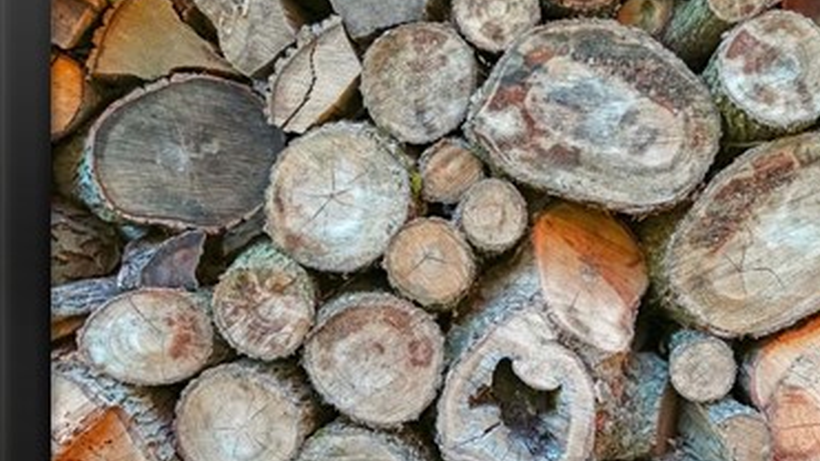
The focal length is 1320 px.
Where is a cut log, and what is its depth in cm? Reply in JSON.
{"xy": [785, 233], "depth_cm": 178.5}
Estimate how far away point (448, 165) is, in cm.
178.1
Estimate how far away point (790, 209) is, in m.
1.783
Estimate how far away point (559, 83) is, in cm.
175.2
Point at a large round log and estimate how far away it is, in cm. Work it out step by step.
Position in the image: (597, 116)
Opposite edges: (479, 91), (716, 145)
Span in pixels = sqrt((716 - 479)^2 + (145 - 91)^2) = 243 px
Real span: about 32.2 cm
Depth = focal length * real span / span in pixels = 1320 * 32.2 / 243 = 174.9 cm
